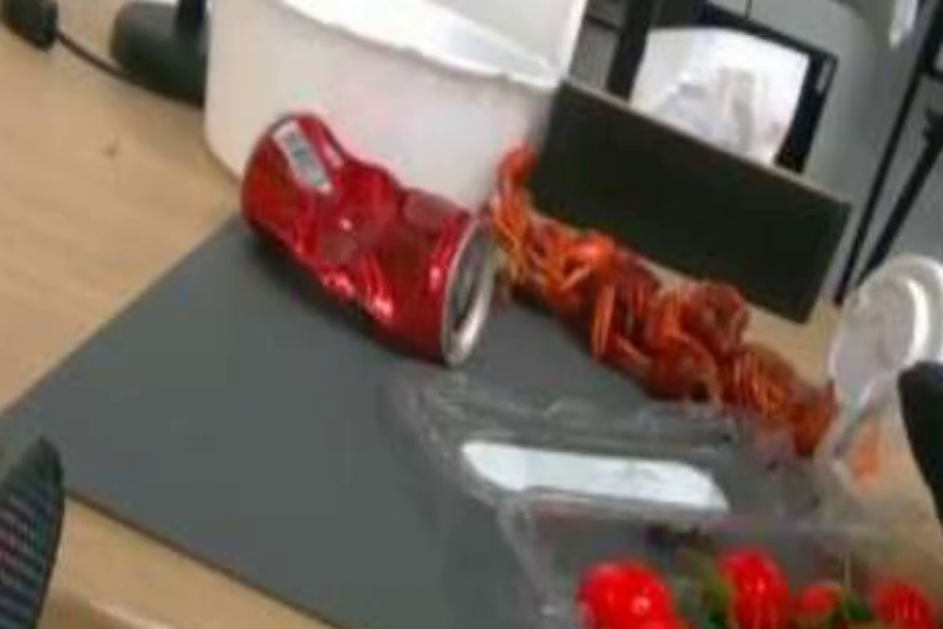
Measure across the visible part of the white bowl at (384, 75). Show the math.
Real size ≈ 19.4 cm
Edges: (209, 51), (551, 98)
Apparent size = √((551 - 209)² + (98 - 51)²) = 345 px
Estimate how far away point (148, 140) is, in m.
0.593
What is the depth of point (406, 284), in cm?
44.9
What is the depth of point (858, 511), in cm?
42.8
